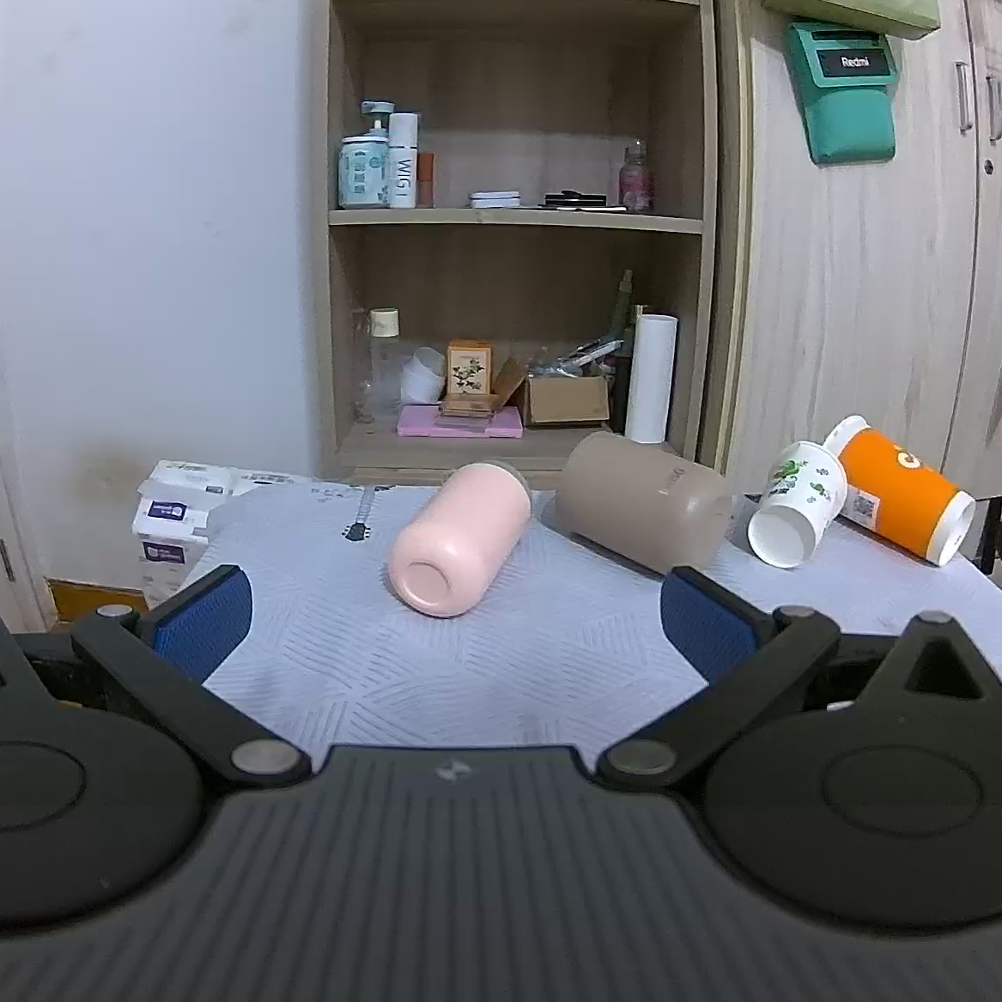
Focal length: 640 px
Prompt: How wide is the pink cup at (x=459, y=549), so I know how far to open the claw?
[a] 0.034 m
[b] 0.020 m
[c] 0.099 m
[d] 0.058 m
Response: [d]

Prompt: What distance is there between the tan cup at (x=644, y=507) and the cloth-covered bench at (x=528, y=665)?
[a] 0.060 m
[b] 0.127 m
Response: [b]

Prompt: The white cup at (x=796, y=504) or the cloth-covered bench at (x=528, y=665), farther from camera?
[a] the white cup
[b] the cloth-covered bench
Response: [a]

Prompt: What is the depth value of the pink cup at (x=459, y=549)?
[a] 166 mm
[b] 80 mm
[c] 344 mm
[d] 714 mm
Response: [c]

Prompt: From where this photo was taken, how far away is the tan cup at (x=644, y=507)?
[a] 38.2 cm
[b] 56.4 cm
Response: [a]

